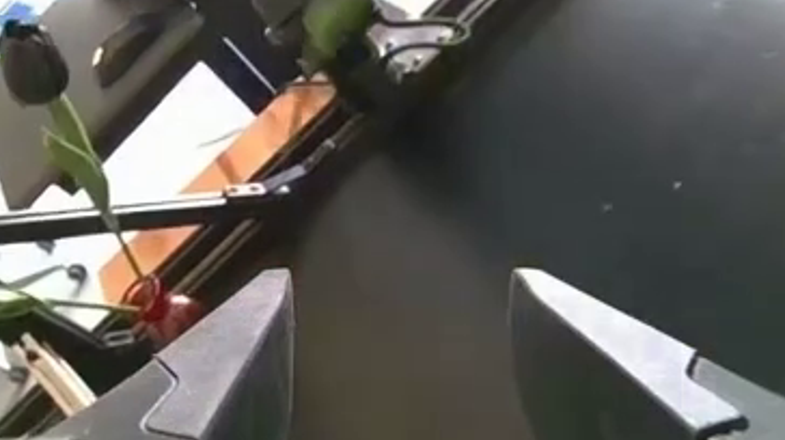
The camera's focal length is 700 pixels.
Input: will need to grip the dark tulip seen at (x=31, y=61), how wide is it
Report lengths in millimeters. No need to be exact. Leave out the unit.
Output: 32
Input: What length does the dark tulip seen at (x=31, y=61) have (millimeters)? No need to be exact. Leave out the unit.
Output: 46
